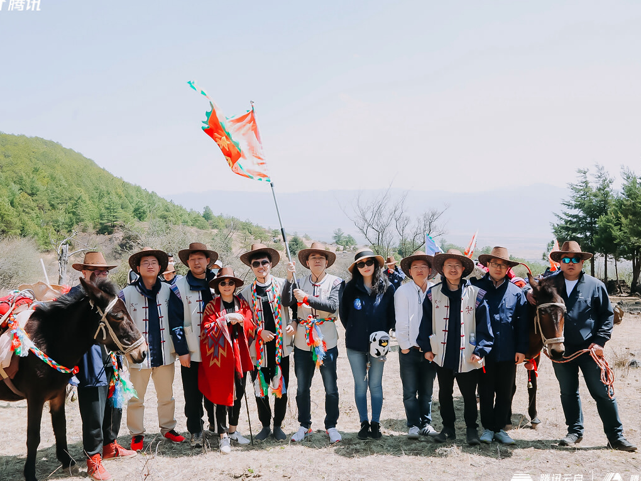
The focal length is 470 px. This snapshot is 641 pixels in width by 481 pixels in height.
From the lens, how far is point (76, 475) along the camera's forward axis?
174 inches

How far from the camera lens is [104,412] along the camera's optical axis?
4810 mm

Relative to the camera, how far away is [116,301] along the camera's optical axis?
421 cm

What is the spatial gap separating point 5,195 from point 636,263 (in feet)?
236

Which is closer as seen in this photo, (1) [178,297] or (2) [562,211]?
(1) [178,297]

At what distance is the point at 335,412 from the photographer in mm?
5415

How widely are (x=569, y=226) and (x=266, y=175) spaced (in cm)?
3235

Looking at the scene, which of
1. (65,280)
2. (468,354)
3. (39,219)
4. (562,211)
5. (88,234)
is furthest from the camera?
(39,219)

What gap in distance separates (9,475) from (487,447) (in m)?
4.90

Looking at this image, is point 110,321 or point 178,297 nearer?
point 110,321

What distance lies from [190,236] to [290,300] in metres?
27.6

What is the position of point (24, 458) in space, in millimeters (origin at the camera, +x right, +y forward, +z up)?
(-3231, 5032, -2376)

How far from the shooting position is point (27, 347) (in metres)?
4.02

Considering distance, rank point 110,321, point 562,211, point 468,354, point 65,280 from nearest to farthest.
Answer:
point 110,321 < point 468,354 < point 65,280 < point 562,211

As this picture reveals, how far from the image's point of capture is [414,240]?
1941 cm

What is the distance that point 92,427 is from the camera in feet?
14.3

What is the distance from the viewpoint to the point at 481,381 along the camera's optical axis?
5.11m

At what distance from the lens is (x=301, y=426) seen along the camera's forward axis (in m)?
5.45

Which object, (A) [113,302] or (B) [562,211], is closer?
(A) [113,302]

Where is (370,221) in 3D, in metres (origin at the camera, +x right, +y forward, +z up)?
(2.01, 18.82, 0.76)

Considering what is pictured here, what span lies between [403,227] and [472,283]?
14097mm

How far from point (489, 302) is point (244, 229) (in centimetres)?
5105

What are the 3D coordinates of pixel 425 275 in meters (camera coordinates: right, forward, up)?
(1.20, 5.38, -0.41)
